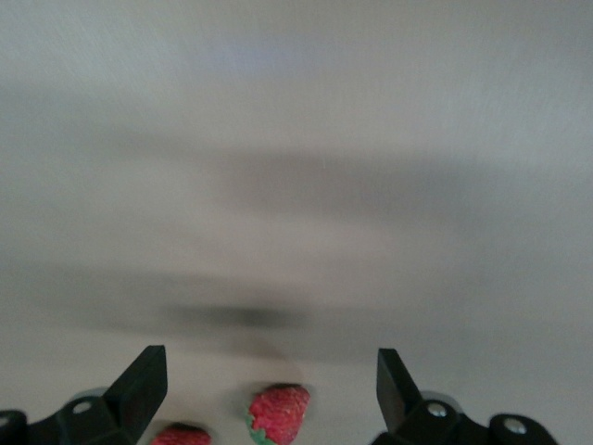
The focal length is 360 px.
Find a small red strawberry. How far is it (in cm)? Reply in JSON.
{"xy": [276, 410], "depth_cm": 19.4}
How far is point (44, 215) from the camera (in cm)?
16.9
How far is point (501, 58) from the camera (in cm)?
16.2
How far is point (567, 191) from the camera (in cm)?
18.3
